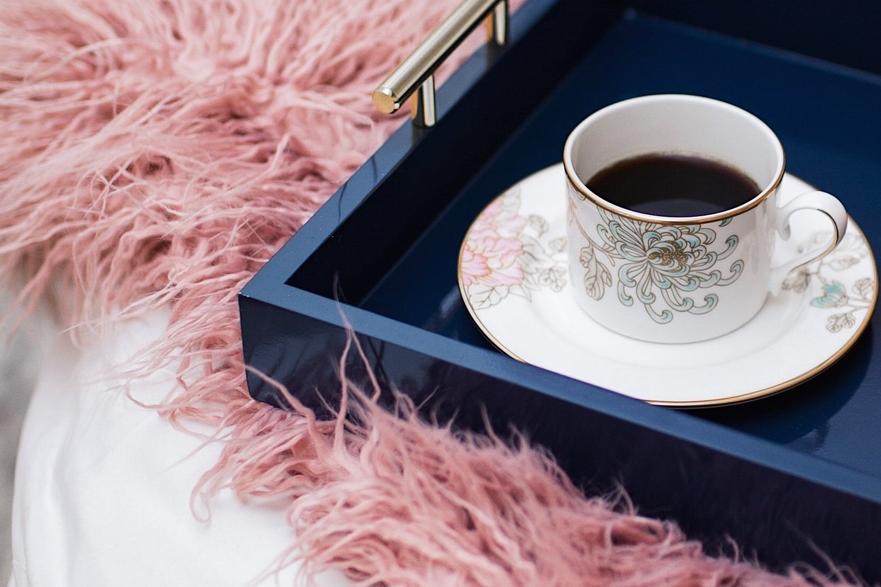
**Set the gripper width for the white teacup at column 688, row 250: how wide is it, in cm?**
9.3 cm

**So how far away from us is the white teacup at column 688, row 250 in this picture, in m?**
0.796 m

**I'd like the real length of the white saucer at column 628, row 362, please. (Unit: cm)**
15.3 cm

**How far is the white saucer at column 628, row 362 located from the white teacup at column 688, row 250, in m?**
0.053 m

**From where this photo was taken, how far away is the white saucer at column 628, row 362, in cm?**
81.8 cm

